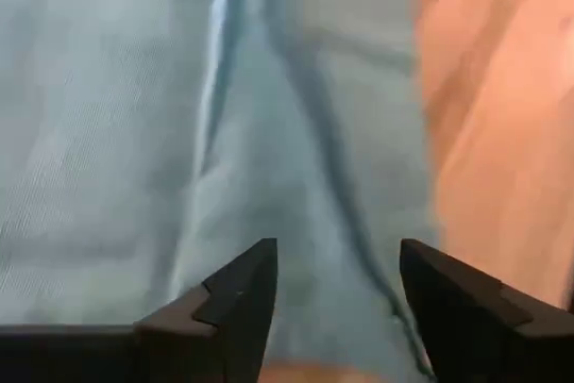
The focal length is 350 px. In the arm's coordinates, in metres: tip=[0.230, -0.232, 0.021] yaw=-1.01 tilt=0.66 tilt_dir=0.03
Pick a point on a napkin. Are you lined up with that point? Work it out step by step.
Napkin: pixel (101, 149)
Where the gripper would land if lowered straight down: (309, 257)
Offset right in the picture: about -0.073 m
Offset up in the picture: about 0.034 m
Picture right, in the arm's axes = (cos(yaw), sin(yaw)) = (cos(-1.01), sin(-1.01)) = (0.532, -0.847)
Picture up, in the arm's axes = (-sin(yaw), cos(yaw)) = (0.847, 0.532)
Move = offset right * picture right + offset up * picture up = -0.073 * (0.532, -0.847) + 0.034 * (0.847, 0.532) = (-0.010, 0.080) m
New position = tip + move = (0.230, -0.232) + (-0.010, 0.080) = (0.220, -0.152) m
Length of the move = sqrt((-0.010)^2 + 0.080^2) = 0.081 m
Lined up (within 0.02 m)? 0.081 >= 0.02, so no
